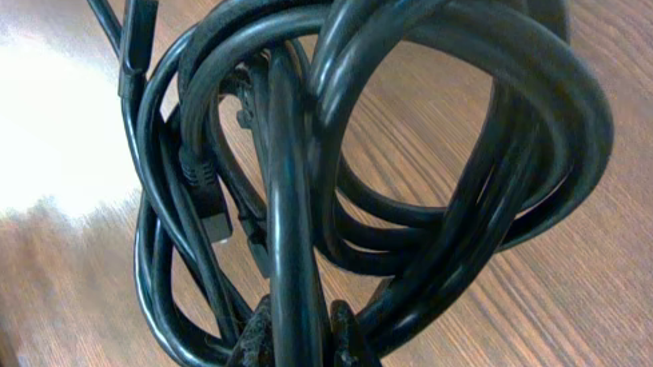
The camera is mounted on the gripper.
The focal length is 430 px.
<question>What is the Euclidean distance between the point at (x=562, y=154) and the point at (x=230, y=155)?
A: 9cm
B: 18cm</question>
<answer>A</answer>
<question>Between the point at (x=192, y=124) and the point at (x=418, y=352), how far is it?
A: 39cm
B: 12cm
C: 22cm
D: 70cm</question>
<answer>C</answer>
<question>Where along the depth axis is the point at (x=230, y=155), counting from the camera?
A: 6cm
B: 13cm</question>
<answer>B</answer>
<question>Estimate how far from the lens the point at (x=215, y=160) is.
A: 8cm
B: 13cm</question>
<answer>B</answer>
<question>Distance of the point at (x=192, y=124) from the lens?
A: 31cm
B: 19cm
C: 11cm</question>
<answer>C</answer>
<question>The point at (x=418, y=352) — depth?
A: 18cm
B: 27cm
C: 40cm
D: 13cm</question>
<answer>B</answer>
<question>How far is the point at (x=562, y=154) from where the picture was taken?
A: 3cm
B: 6cm
C: 4cm
D: 9cm</question>
<answer>D</answer>
